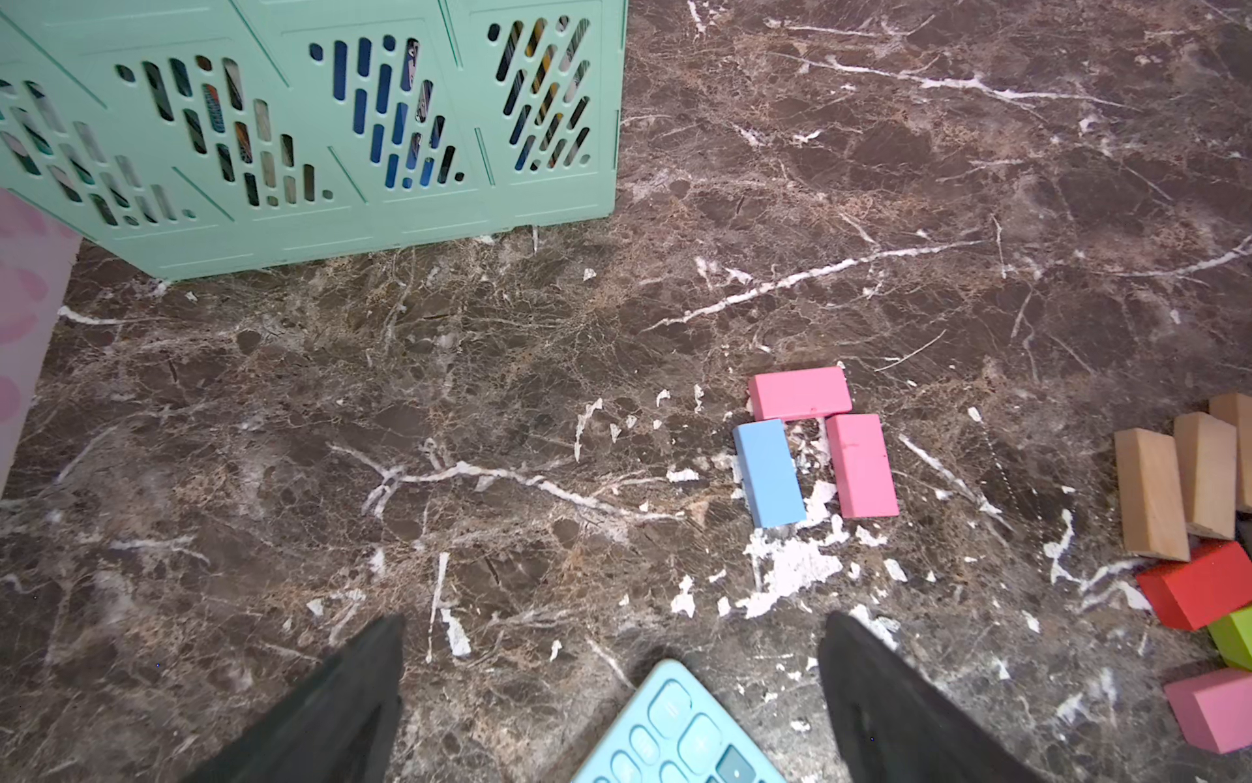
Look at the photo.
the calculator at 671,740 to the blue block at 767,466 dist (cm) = 15.0
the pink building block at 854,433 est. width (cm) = 3.4
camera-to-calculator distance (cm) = 23.0
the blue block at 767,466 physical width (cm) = 3.3
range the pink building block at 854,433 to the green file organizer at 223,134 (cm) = 38.7
